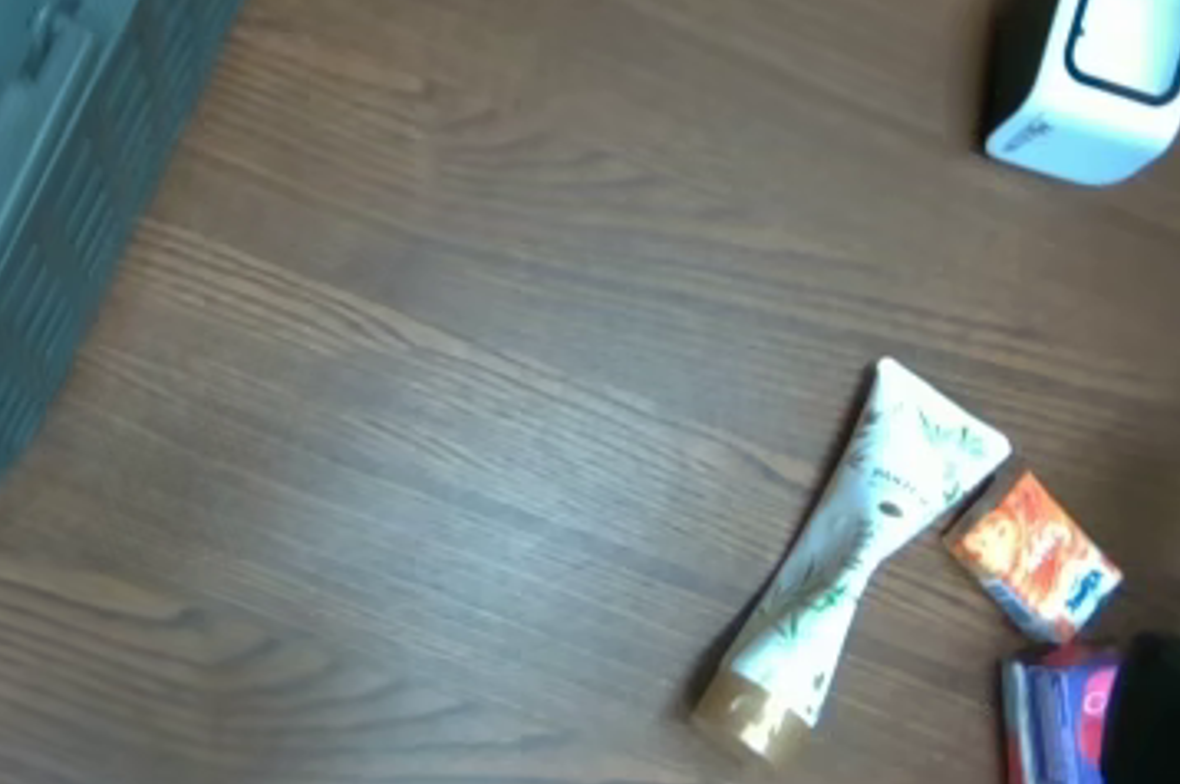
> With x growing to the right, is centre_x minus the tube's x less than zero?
yes
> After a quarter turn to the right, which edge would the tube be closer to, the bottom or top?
bottom
